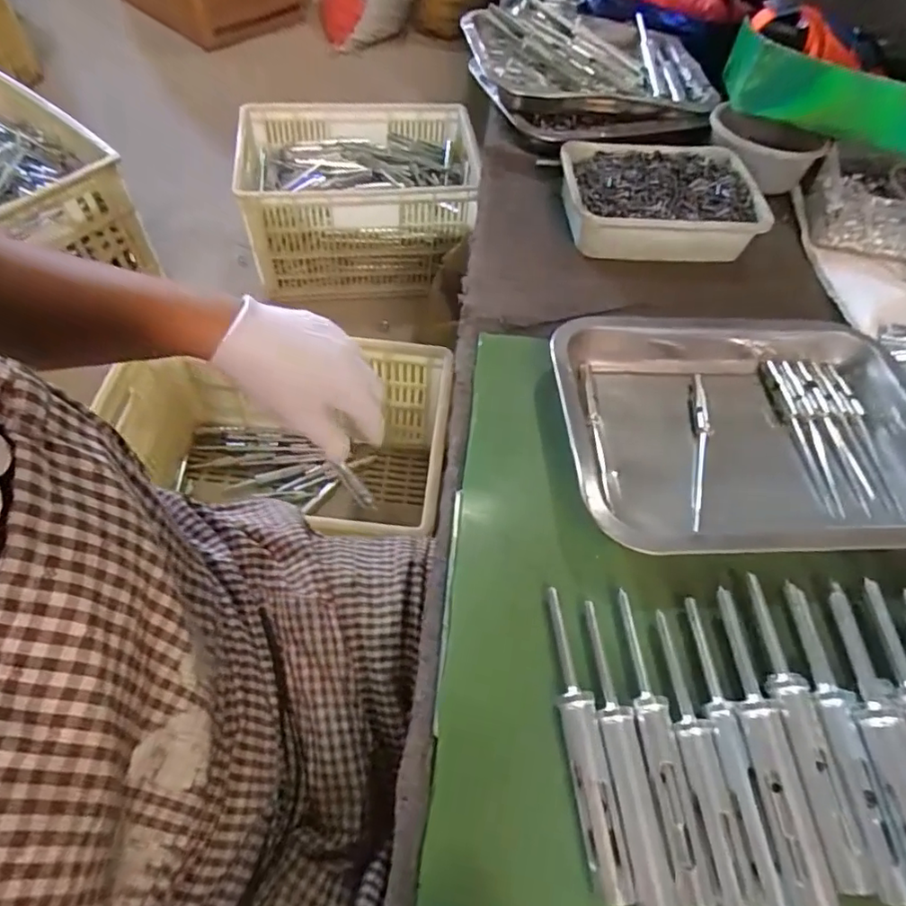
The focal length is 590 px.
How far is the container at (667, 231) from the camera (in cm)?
54.4
